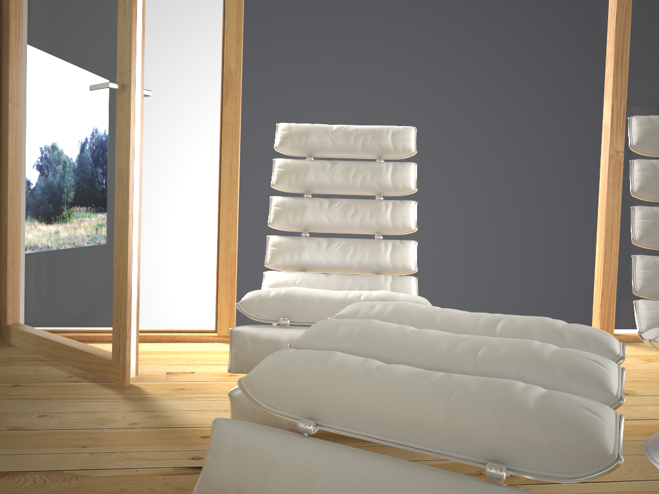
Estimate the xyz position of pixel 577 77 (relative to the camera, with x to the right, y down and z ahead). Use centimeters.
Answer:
(122, -75, 280)

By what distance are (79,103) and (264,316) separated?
1.12 m

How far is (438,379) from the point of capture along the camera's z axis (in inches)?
32.8

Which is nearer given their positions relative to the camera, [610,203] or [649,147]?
[649,147]

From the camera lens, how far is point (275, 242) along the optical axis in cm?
213

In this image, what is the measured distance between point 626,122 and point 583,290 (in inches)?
34.0

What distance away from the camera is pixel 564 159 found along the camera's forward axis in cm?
281

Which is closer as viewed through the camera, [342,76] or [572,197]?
[342,76]

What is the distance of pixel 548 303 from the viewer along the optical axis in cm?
283

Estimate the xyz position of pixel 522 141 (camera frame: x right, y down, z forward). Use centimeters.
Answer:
(94, -43, 278)

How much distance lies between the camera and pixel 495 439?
0.75 metres

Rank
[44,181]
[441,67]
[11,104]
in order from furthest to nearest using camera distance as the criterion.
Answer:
[441,67]
[11,104]
[44,181]

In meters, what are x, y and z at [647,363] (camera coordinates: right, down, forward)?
(1.38, 0.58, 2.47)

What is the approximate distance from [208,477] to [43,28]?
2031 mm

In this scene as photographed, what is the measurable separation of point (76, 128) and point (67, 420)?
104 centimetres

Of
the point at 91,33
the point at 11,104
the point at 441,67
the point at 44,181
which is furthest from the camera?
the point at 441,67

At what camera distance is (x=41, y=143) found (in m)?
2.24

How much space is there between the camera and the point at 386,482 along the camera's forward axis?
721 mm

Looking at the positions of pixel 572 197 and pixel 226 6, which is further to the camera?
pixel 572 197

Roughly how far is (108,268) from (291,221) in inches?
26.3

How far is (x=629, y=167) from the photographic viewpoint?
2.86 metres

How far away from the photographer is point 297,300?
160 cm

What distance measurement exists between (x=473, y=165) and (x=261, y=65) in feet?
3.63
